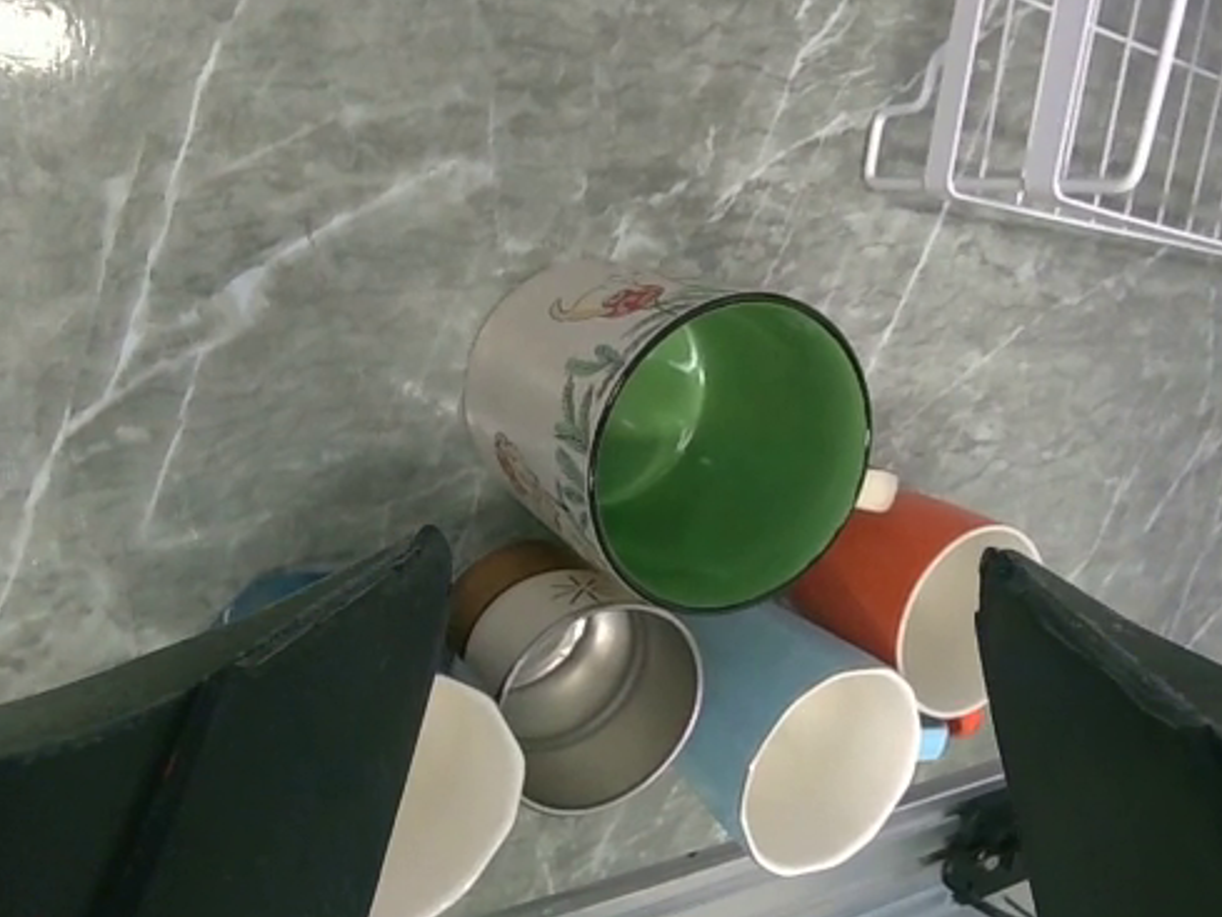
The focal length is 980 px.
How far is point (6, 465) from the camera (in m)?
0.28
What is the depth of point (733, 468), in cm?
36.7
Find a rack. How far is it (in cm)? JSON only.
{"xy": [1213, 78], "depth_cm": 55.2}
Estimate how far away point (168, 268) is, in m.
0.30
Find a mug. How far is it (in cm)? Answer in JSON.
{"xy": [673, 421], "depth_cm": 38.5}
